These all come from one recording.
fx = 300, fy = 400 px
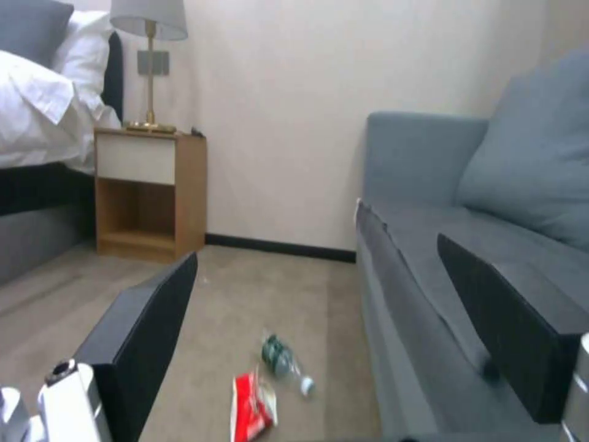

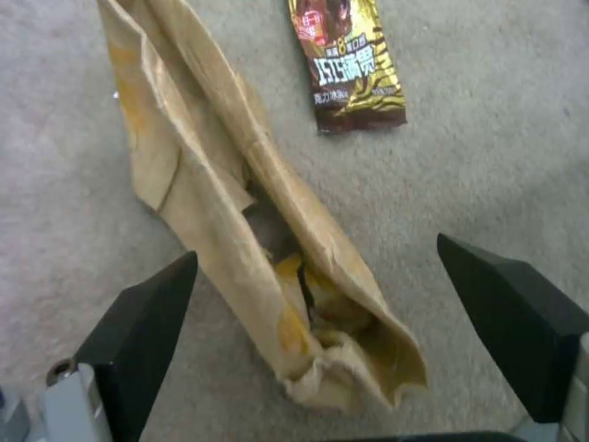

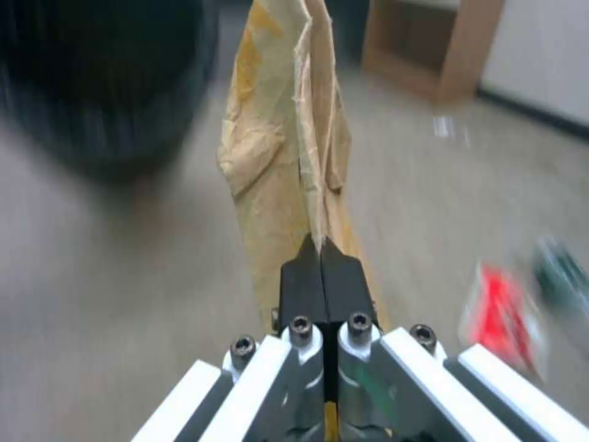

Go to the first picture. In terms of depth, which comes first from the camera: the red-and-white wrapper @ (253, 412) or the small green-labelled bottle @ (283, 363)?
red-and-white wrapper

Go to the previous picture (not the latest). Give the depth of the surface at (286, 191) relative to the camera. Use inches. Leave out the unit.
5.1

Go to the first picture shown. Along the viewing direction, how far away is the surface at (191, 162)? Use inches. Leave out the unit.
56.0

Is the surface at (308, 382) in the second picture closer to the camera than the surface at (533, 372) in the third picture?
Yes

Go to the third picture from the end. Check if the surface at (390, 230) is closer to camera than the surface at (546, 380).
No

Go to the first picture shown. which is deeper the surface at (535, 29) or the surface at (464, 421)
surface at (535, 29)

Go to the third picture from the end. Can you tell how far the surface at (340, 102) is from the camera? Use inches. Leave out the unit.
59.0

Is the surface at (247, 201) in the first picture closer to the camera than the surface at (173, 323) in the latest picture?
No

